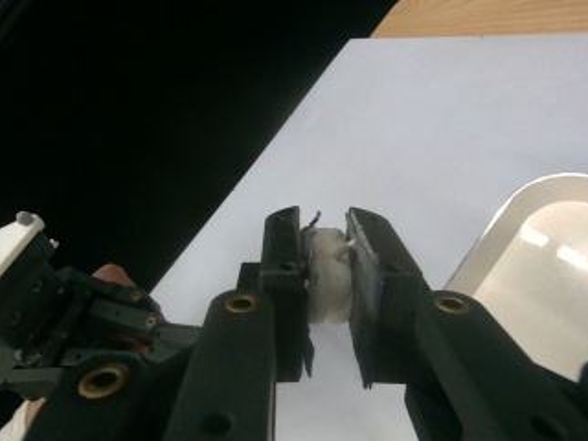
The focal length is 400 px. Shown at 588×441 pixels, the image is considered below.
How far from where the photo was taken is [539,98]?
0.29 meters

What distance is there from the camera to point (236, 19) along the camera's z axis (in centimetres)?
96.7

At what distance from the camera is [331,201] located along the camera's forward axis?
37.9 centimetres

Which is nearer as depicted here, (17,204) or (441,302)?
(441,302)

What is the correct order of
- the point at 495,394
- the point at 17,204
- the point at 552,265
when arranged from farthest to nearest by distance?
the point at 17,204
the point at 552,265
the point at 495,394

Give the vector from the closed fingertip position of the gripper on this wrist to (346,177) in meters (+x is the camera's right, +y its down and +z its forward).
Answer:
(0.044, -0.048, 0.270)

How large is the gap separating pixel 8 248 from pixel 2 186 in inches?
35.81

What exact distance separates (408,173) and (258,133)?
31.30 inches

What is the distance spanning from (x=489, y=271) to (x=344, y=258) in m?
0.18

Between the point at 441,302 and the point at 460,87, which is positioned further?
the point at 460,87

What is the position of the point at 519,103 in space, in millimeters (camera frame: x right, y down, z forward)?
(166, -86, 298)

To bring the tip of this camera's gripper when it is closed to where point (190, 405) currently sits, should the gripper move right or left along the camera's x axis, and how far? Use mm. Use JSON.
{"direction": "left", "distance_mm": 19}

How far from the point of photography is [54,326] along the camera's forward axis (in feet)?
0.68

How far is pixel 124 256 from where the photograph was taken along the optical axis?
1069 millimetres

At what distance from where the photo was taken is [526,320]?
0.22 metres

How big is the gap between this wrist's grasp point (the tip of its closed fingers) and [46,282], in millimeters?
164

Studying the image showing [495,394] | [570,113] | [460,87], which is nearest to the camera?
[495,394]

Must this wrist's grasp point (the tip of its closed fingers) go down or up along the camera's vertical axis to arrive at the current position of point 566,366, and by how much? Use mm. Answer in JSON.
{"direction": "down", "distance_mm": 65}

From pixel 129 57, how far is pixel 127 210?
0.37m

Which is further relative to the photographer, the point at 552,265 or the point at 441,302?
the point at 552,265

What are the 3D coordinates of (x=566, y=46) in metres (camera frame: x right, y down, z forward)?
(0.201, -0.128, 0.297)

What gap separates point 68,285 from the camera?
221 mm

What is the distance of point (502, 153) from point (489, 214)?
0.05 meters

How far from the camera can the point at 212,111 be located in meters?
1.02

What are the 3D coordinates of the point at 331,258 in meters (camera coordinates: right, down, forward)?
(0.009, 0.009, 0.098)

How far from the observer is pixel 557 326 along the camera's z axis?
0.21 m

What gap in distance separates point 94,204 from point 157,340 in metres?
0.90
